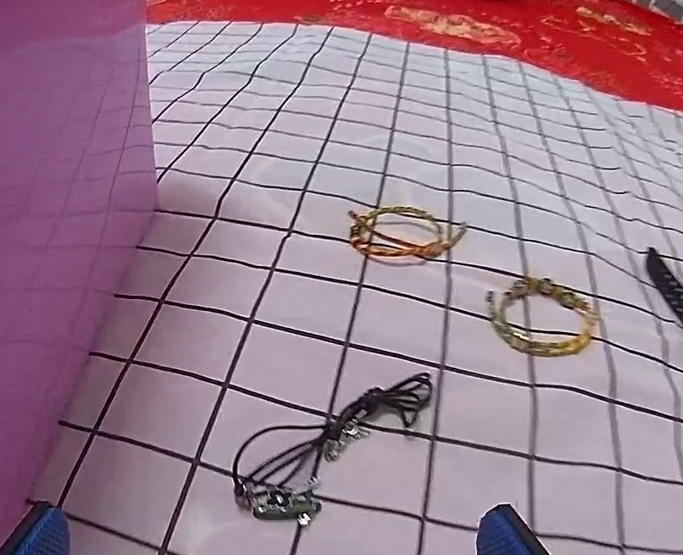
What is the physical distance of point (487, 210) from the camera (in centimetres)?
34.6

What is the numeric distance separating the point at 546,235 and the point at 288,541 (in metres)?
0.257

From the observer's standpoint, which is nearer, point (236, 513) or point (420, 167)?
point (236, 513)

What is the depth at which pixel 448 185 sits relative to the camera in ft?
1.194

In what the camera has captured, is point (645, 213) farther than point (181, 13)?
No

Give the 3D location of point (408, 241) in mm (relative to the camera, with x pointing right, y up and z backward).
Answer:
(40, 22, -308)

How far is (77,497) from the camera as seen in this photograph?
0.567ft

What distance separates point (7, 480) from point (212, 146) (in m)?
0.280

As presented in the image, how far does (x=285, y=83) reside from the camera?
474 mm

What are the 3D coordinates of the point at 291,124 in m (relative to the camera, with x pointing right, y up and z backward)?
(-0.038, 0.125, -0.408)

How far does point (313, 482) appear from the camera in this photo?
0.641ft

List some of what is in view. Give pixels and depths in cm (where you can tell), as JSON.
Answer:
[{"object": "braided gold bracelet", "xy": [541, 316]}, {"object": "black cord necklace", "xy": [325, 445]}, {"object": "red bedspread", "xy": [571, 24], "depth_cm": 94.0}, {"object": "thin gold bracelet", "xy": [399, 235]}]

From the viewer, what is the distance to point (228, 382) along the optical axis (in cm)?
22.3

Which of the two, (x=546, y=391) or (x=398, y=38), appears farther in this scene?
(x=398, y=38)

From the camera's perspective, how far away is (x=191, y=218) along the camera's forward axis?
0.306m

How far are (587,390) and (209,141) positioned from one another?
306mm

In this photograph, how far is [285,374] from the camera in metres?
0.231

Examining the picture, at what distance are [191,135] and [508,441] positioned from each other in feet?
1.014
